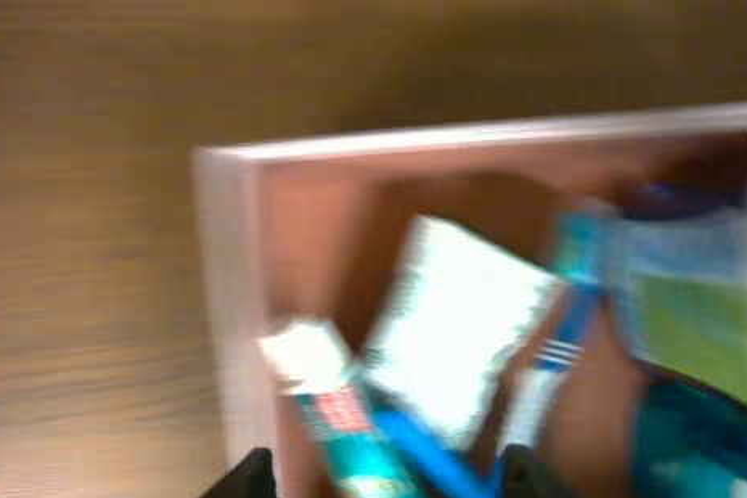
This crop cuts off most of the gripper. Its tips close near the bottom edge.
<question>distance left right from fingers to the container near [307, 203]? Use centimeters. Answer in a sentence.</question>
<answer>To be in line with the container near [307, 203], the fingertips should slide 3.7cm left.</answer>
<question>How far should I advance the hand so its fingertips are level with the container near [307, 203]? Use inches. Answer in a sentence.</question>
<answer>The axial distance from the jaws to the container near [307, 203] is 5.9in.</answer>
